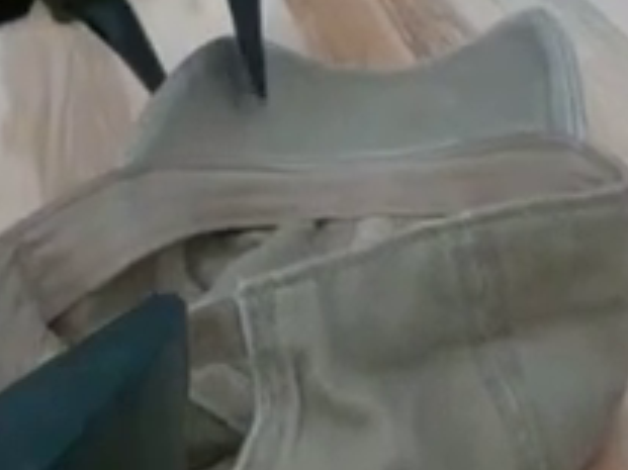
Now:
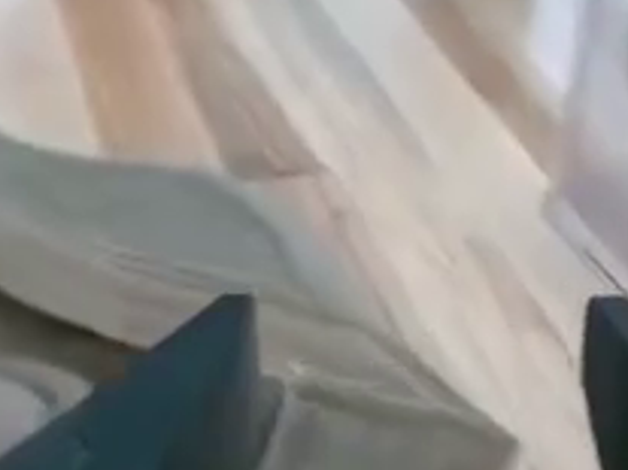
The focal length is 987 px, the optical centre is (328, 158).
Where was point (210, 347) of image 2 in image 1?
on the gripper
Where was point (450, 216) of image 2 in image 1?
out of view
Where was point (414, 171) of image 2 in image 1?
out of view
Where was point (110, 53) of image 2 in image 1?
[343, 46]
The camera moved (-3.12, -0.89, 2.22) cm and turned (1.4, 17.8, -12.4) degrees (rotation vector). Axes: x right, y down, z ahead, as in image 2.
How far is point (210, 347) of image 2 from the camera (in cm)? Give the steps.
In image 1: it moves with the camera, so can't triangulate
Estimated depth ≈ 9.0 cm
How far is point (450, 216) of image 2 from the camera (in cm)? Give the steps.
In image 1: out of view, so can't triangulate
Estimated depth ≈ 37.8 cm
